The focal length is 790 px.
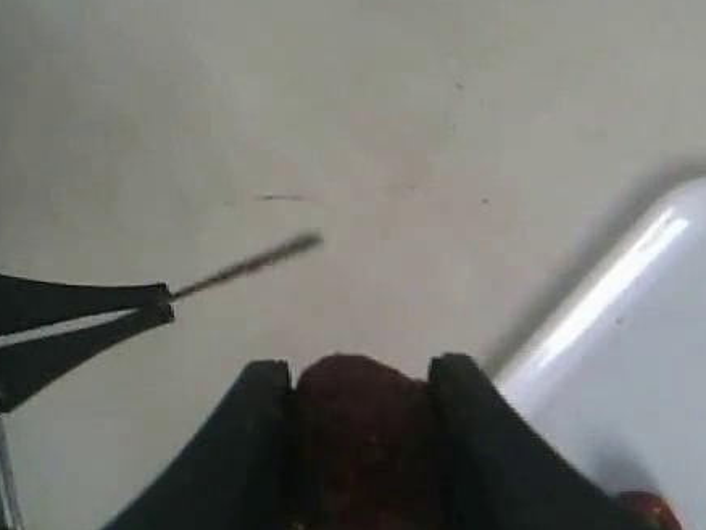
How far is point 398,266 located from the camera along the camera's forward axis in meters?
0.424

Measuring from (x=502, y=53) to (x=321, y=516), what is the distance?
0.352 metres

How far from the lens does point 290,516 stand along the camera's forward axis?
112mm

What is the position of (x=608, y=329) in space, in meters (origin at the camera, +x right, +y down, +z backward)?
(0.104, 0.026, -0.328)

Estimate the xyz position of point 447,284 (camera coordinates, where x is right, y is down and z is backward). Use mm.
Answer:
(47, 9, -398)

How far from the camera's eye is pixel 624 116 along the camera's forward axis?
35.5cm

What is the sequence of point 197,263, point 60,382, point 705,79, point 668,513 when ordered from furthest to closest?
1. point 60,382
2. point 197,263
3. point 705,79
4. point 668,513

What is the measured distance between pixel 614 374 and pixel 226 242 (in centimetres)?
29.3

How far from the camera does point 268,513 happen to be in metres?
0.096

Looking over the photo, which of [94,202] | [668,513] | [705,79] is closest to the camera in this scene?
[668,513]

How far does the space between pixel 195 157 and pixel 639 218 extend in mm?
365

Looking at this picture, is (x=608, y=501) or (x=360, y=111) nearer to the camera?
(x=608, y=501)

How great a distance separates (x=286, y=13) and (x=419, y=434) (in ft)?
1.676

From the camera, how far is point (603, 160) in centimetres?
35.7

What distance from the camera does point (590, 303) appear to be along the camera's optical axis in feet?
1.089

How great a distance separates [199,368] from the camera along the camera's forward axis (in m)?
0.519

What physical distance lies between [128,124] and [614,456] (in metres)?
0.520

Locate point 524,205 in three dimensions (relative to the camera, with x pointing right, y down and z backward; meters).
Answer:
(0.082, -0.029, -0.379)

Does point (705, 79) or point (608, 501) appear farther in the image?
point (705, 79)

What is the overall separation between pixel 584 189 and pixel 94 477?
15.59 inches

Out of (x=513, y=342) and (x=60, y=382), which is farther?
(x=60, y=382)

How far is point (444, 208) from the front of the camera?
16.26 inches

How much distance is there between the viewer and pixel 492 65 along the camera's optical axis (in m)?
0.418
